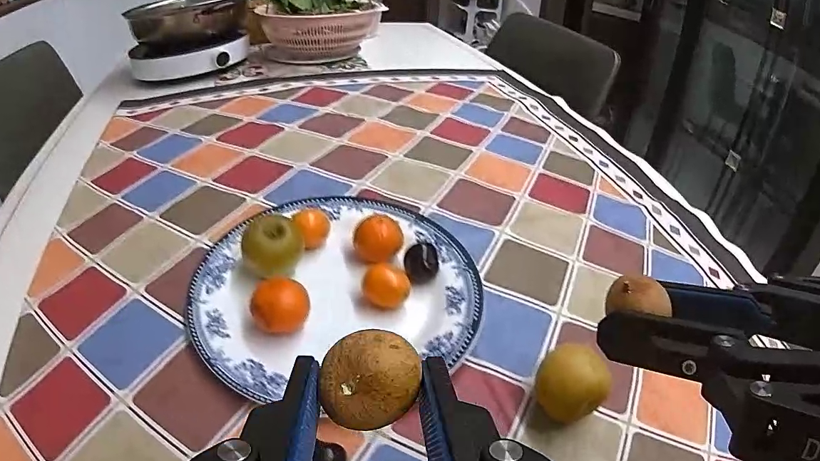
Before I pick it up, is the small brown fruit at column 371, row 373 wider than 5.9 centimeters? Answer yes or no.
No.
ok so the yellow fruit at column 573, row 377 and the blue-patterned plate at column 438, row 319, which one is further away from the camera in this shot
Farther: the blue-patterned plate
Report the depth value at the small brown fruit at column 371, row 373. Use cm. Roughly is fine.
10 centimeters or so.
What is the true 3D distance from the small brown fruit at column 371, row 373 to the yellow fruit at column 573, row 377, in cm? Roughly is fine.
Roughly 17 centimeters.
